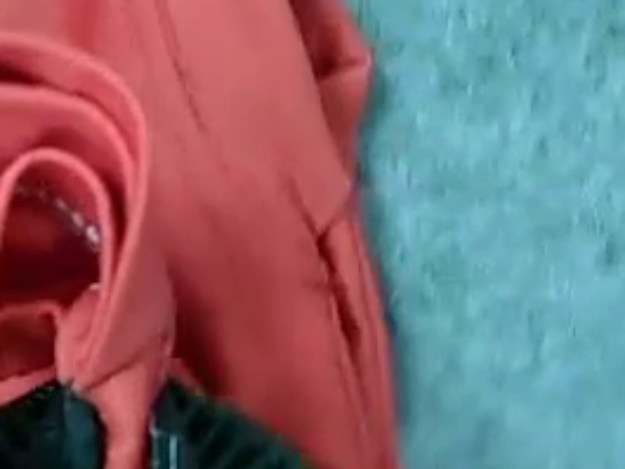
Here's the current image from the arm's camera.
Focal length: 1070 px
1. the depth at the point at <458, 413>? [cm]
Maybe 21.1 centimetres.
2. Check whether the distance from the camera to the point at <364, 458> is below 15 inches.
Yes.
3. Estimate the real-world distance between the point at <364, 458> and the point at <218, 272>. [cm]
~4.0 centimetres
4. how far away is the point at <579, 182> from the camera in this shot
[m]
0.212 metres, roughly.
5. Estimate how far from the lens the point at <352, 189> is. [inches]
Its depth is about 7.2 inches.
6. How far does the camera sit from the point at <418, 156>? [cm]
That's 20.7 centimetres.
